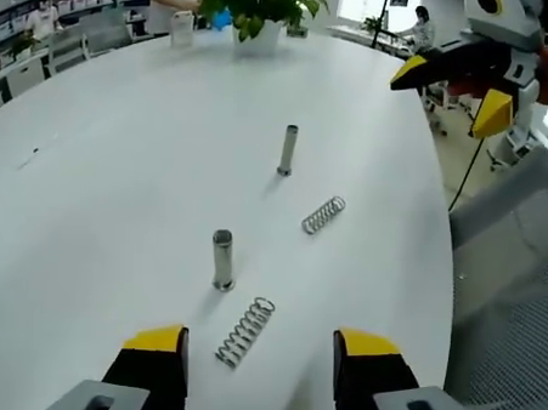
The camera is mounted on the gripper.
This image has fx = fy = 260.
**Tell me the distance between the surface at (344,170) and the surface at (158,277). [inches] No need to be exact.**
10 inches

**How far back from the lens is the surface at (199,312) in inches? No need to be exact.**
7 inches

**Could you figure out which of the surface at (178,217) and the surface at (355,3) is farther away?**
the surface at (355,3)

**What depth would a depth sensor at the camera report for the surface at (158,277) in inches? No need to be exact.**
7 inches

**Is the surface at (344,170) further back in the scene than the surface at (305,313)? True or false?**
true

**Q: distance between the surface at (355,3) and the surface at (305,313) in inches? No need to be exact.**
222 inches

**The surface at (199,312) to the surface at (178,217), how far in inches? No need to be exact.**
4 inches

